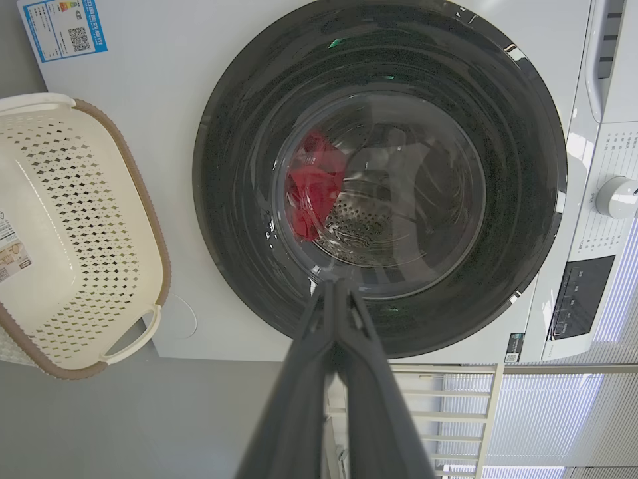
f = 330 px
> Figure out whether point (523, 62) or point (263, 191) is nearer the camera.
Point (523, 62)
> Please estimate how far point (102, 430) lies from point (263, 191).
About 45.6 cm
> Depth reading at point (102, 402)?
About 51.9 cm
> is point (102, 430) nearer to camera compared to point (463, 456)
Yes
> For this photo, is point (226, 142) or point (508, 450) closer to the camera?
Point (226, 142)
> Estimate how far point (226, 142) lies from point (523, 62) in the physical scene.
About 32.4 cm
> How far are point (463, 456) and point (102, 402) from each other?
About 162.0 cm
